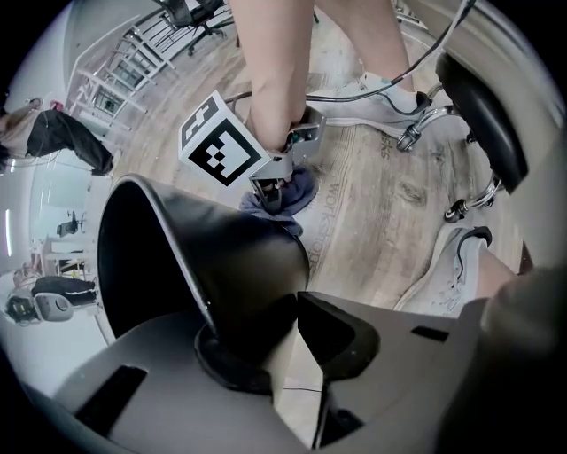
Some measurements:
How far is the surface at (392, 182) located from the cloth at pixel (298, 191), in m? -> 0.211 m.
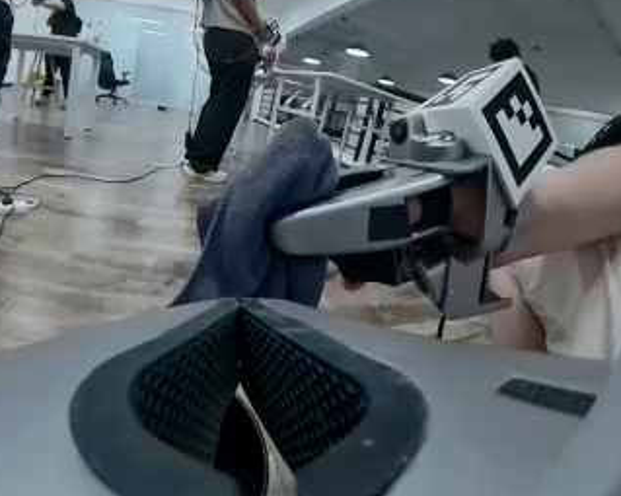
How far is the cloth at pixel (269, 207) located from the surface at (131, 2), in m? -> 5.939 m.
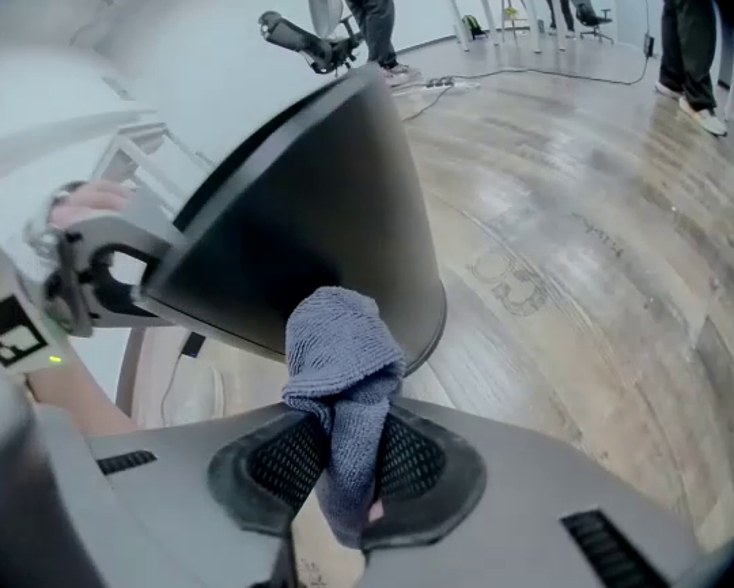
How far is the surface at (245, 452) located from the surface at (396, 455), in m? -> 0.061 m.
